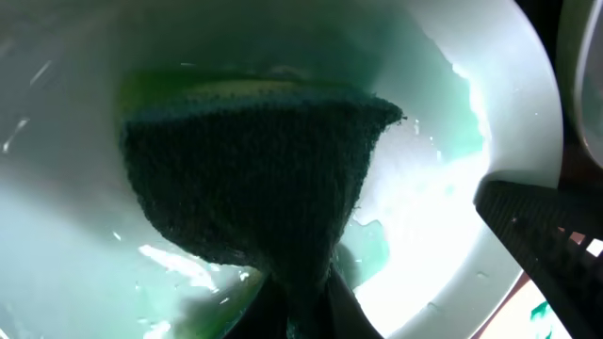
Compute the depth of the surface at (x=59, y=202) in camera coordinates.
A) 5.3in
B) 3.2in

B

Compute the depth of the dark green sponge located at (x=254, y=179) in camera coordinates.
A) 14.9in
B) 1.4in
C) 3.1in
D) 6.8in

C

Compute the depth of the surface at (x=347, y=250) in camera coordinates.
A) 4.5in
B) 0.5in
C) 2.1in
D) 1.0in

A

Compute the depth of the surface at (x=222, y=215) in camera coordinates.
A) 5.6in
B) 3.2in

B

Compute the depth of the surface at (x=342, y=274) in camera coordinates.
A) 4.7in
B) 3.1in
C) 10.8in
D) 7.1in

A

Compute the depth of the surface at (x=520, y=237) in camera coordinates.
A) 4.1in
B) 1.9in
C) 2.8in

A

